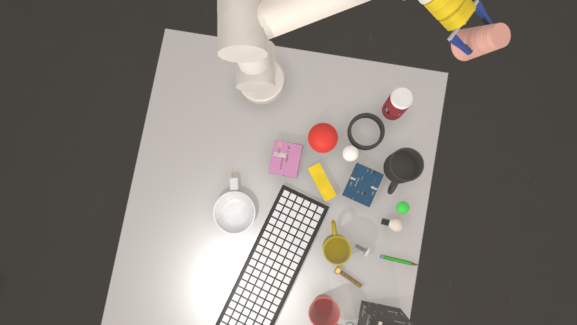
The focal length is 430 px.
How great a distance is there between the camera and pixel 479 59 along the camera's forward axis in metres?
1.816

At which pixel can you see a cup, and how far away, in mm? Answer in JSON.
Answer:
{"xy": [482, 40], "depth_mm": 831}

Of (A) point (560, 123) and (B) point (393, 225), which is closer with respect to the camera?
(B) point (393, 225)

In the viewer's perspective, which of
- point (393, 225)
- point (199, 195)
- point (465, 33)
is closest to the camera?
point (465, 33)

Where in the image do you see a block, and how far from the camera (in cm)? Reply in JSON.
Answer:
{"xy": [322, 182], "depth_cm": 107.0}

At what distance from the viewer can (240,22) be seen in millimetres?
735

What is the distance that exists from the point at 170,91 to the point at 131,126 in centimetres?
84.4

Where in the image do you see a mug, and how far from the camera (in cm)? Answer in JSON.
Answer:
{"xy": [336, 247], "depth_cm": 106.5}

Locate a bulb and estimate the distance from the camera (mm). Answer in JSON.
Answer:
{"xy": [393, 224], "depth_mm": 1037}

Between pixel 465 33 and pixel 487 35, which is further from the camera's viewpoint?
pixel 465 33

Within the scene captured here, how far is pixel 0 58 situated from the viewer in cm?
196.1

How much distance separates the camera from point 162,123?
113.1 centimetres

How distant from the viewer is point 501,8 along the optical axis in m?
1.830

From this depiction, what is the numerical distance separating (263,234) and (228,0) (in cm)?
56.5

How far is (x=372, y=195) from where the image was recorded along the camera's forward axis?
104.7 cm

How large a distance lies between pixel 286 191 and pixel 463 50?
51.3 centimetres

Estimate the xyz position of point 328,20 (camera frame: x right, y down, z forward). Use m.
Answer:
(0.174, -0.625, 1.876)

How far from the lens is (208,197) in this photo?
1.103m

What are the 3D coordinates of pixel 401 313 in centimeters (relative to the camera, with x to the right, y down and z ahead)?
(26.2, 35.0, 98.7)

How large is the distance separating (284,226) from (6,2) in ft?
6.017

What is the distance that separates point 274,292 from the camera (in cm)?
105.2
